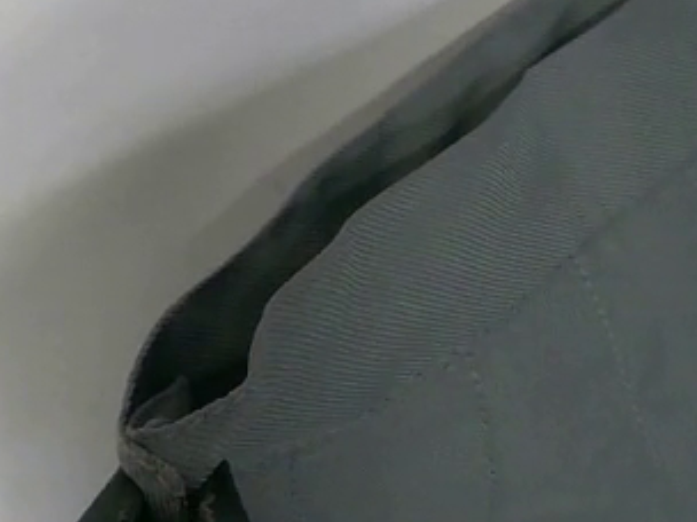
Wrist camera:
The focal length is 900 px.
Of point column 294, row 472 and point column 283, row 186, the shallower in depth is point column 294, row 472.
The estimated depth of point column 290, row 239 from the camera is 19.8 cm.
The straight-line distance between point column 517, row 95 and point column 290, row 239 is 5.8 cm.
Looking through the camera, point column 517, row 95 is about 20.8 cm away.
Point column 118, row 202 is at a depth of 20.0 cm.
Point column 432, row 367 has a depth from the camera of 20.2 cm.
